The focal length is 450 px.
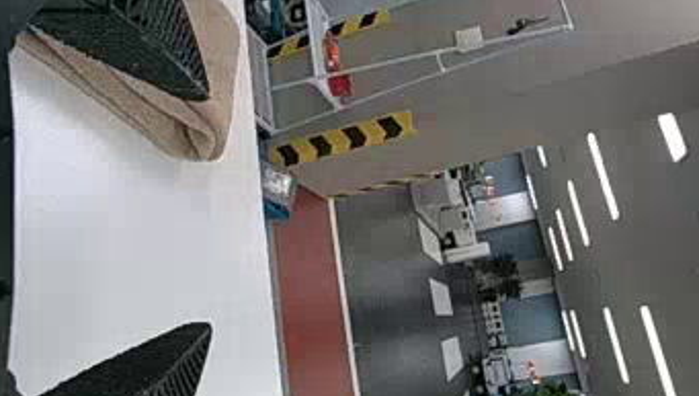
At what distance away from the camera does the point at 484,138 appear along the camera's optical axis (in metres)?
2.464

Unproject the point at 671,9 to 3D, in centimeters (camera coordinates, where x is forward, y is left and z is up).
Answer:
(186.5, -142.4, 83.7)

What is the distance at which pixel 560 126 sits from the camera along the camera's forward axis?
7.988 feet

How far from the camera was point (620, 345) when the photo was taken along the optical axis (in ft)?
22.529

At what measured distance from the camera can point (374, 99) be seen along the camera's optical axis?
227.9cm

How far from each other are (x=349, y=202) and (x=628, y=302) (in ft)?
15.653

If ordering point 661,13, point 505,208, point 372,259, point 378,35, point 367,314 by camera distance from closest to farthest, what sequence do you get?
point 661,13, point 378,35, point 367,314, point 372,259, point 505,208

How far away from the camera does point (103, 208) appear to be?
32.8cm

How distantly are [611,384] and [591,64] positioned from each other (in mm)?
8560

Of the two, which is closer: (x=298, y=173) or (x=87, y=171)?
(x=87, y=171)

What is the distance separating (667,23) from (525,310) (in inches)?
462.03

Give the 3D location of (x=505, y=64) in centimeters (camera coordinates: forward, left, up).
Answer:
(207.8, -74.3, 63.5)

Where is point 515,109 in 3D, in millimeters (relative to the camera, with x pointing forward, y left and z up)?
(2175, -831, 441)

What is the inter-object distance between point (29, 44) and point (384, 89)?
2076mm

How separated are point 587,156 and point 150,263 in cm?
743.7

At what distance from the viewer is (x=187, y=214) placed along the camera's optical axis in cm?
41.3

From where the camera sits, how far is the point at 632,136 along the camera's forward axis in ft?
14.781

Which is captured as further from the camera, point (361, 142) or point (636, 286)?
point (636, 286)

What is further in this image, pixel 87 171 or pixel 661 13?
pixel 661 13

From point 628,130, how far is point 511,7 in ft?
10.679

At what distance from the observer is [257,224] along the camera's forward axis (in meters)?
0.522

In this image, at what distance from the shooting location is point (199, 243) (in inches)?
16.54

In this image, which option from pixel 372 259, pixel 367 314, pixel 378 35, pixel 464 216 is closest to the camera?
pixel 378 35
